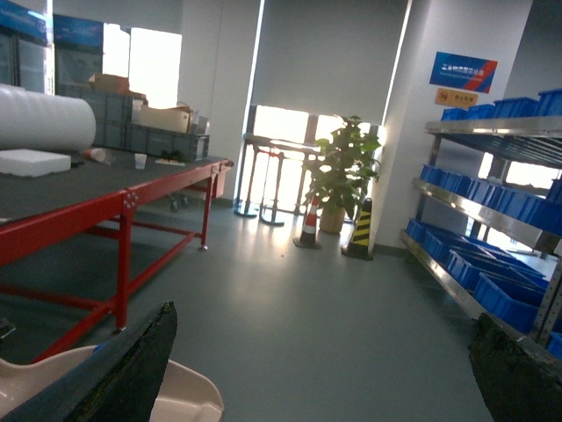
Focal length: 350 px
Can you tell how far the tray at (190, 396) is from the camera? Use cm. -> ~37.8 centimetres
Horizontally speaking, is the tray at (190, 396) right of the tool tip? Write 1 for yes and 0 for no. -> 0
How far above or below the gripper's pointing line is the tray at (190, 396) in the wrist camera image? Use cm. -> down by 28.6 centimetres
